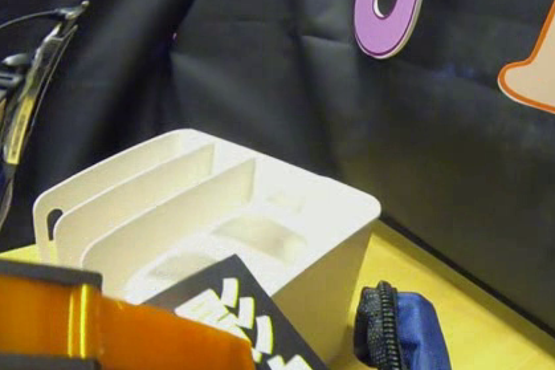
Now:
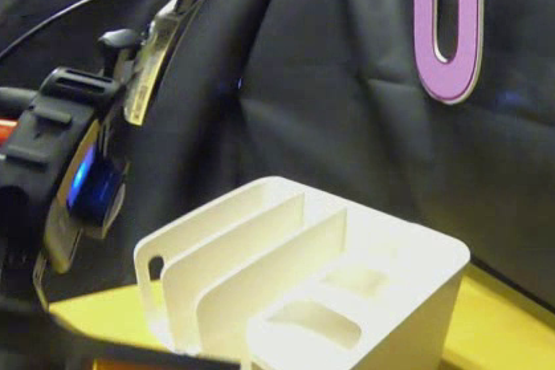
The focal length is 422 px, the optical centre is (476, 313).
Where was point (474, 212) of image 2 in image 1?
[396, 173]
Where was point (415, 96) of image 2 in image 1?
[348, 52]
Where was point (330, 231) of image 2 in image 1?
[236, 181]
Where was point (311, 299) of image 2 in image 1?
[202, 253]
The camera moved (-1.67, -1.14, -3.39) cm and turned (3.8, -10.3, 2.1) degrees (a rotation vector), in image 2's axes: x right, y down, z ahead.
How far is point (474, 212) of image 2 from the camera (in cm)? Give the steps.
Match in image 1: (396, 173)
Lens distortion: too large to triangulate
Depth by eye ≈ 63.2 cm
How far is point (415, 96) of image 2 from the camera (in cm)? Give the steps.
Match in image 1: (348, 52)
Lens distortion: too large to triangulate
Depth by eye ≈ 56.4 cm
